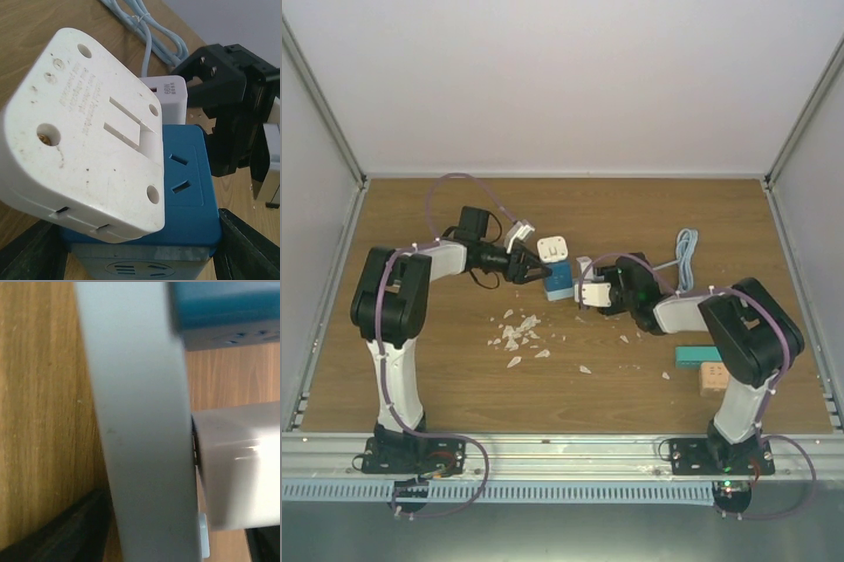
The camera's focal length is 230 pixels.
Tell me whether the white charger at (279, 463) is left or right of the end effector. Right
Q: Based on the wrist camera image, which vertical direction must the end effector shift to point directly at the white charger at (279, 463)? Up
